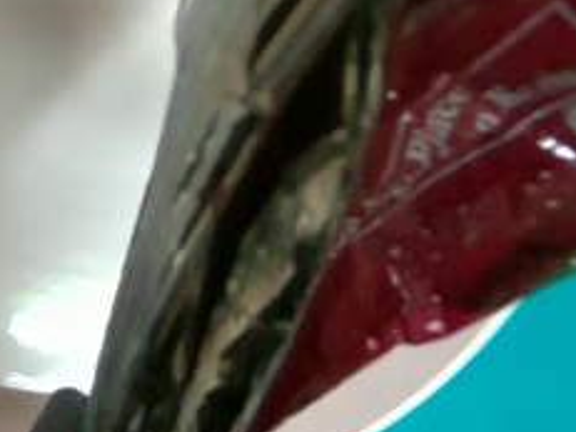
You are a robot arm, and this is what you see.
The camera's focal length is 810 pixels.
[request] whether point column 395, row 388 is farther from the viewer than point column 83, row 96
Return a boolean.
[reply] true
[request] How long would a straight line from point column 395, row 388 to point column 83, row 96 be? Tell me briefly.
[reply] Just about 0.098 m.
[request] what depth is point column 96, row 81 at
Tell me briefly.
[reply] I'd say 0.170 m.
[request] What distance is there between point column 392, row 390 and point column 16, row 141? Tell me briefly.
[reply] roughly 0.104 m
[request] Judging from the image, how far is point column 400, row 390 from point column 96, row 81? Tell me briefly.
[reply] The distance is about 0.100 m.
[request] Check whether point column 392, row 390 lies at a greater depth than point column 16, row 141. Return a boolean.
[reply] true
